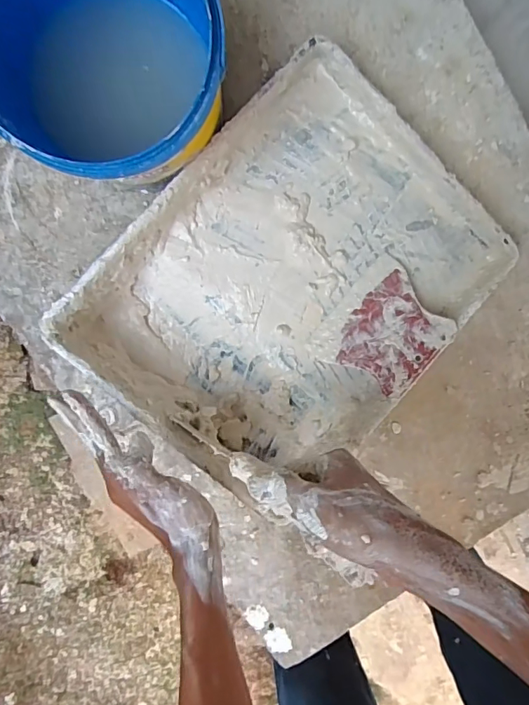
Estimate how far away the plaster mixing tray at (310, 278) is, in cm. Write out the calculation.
Endpoints: (412, 128), (142, 410)
True span ≈ 36.9 cm
Apparent span = √((412 − 142)² + (410 − 128)²) = 390 px
Focal length ≈ 460 px
Distance = focal length × true span / apparent span = 460 × 36.9 / 390 = 43.5 cm
